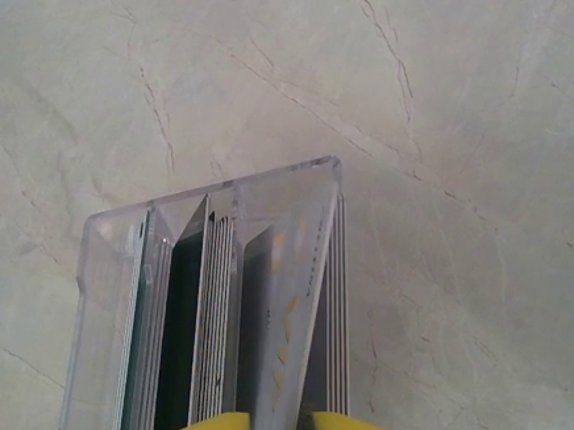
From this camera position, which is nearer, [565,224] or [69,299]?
[565,224]

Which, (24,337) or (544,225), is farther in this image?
(24,337)

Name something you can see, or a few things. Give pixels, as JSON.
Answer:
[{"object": "box", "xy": [119, 309]}]

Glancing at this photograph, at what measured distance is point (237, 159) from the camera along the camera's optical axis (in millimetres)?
235

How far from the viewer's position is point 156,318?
0.158m

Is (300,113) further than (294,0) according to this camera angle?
No

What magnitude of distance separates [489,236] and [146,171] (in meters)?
0.156

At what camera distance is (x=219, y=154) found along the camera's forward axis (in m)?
0.239

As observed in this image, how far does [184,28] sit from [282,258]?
18.6 centimetres

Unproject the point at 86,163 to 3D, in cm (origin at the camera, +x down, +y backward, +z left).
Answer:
(-2.6, -26.5, 10.4)

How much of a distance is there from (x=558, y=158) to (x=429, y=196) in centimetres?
4.7

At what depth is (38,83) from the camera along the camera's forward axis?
0.302 m

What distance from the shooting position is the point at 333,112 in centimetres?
22.8

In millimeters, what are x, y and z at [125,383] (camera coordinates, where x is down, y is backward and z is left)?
(52, -156, 50)

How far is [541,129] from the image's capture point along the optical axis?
19.6cm

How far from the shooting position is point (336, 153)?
0.220 m

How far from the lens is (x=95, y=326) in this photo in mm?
224
